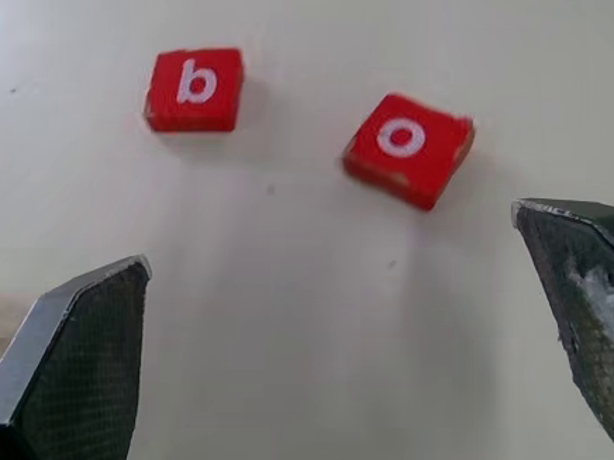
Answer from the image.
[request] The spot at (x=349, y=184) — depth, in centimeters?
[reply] 16.9 cm
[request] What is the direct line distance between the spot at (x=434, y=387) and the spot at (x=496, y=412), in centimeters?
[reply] 1.5 cm
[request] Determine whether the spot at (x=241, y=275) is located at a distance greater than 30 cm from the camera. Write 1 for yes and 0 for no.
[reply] 0
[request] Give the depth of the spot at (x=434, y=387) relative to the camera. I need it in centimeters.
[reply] 14.1 cm
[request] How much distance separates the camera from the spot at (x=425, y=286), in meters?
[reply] 0.154 m
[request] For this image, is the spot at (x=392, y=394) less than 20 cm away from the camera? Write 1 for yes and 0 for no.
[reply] 1
